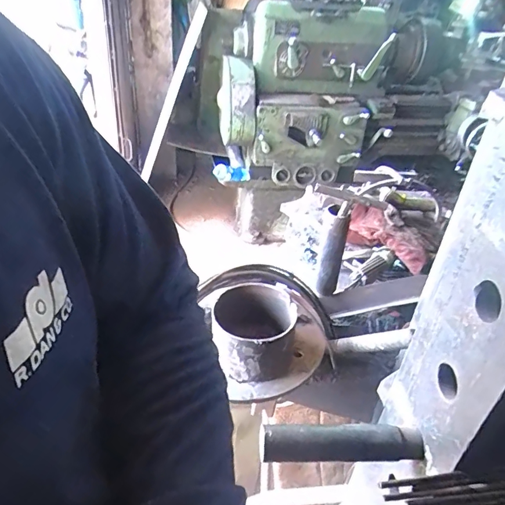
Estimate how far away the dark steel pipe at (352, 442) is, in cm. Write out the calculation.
Opposite edges: (260, 442), (423, 442)
Physical size ~ 15.9 cm
Size in the image = 423 - 260 = 163 px
Focal length ~ 430 px
Distance = focal length * physical size / size in the image = 430 * 15.9 / 163 = 41.9 cm
